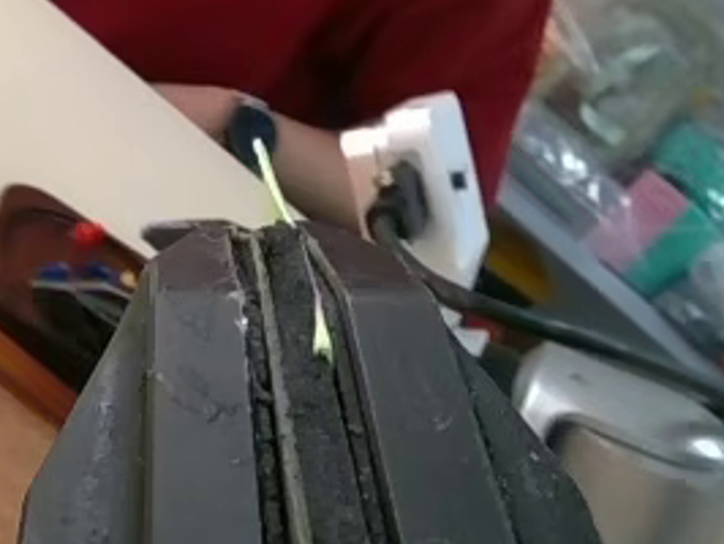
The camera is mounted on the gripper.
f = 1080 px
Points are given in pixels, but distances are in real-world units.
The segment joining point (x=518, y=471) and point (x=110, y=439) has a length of 2.5 centimetres.
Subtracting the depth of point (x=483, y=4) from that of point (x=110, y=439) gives -73.7 centimetres.
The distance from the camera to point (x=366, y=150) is 32.0 centimetres.
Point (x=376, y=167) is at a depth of 32.0 centimetres.
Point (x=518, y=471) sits 7.1 centimetres from the camera.
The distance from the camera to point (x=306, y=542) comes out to 6.3 centimetres.
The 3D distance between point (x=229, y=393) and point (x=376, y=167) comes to 25.4 centimetres.
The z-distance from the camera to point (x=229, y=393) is 7.0 centimetres.
